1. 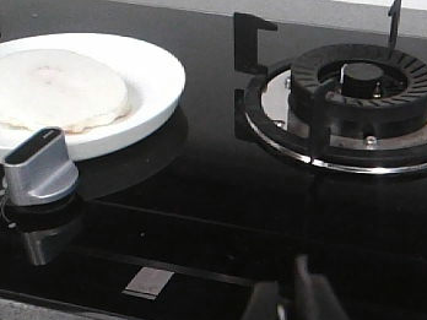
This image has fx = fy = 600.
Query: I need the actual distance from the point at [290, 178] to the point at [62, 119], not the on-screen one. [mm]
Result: 163 millimeters
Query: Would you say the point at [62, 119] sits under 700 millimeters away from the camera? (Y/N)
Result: Y
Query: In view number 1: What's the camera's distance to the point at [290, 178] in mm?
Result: 391 millimeters
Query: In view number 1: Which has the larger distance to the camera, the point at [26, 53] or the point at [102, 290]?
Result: The point at [26, 53]
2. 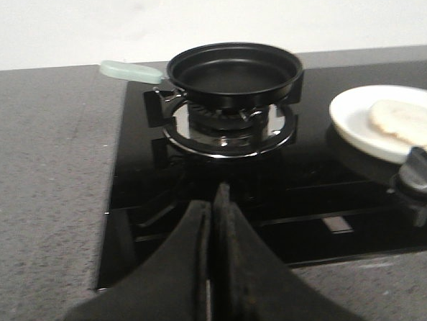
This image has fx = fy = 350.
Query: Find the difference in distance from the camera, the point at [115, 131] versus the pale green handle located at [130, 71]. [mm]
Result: 127 millimeters
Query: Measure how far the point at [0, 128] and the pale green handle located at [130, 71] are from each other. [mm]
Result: 258 millimeters
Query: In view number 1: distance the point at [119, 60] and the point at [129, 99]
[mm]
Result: 61 millimeters
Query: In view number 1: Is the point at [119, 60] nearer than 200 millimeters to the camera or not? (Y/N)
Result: N
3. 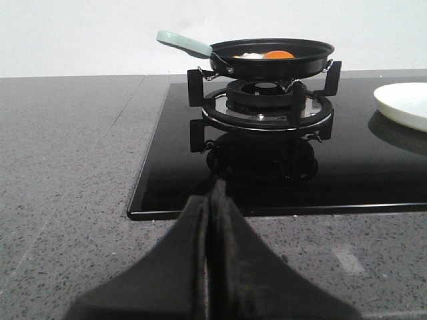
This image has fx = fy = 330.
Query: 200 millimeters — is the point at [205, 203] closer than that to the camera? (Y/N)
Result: Y
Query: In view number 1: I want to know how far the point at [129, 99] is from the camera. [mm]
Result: 471 millimeters
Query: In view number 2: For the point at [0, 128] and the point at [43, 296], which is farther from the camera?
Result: The point at [0, 128]
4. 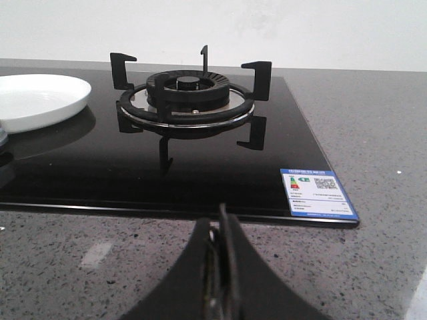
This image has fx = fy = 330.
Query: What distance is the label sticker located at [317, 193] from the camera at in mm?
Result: 258 millimeters
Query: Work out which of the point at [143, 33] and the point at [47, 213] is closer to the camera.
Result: The point at [47, 213]
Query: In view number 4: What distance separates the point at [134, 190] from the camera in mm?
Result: 259 millimeters
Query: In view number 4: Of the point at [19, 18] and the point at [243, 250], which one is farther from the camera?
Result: The point at [19, 18]
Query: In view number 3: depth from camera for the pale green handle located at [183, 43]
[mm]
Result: 357 millimeters
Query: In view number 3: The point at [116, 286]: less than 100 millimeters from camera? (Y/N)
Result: Y
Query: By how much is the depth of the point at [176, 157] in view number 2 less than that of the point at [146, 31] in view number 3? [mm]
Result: 255 millimeters
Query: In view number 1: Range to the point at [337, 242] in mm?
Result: 337 millimeters
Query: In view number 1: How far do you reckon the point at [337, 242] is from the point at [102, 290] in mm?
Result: 129 millimeters
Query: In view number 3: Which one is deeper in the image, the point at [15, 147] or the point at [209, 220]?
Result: The point at [15, 147]
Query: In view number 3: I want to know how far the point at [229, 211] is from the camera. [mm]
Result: 104 millimeters
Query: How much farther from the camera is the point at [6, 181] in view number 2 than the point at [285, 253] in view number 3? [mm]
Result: 185 millimeters
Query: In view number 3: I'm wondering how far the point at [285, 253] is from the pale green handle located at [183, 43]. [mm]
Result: 244 millimeters
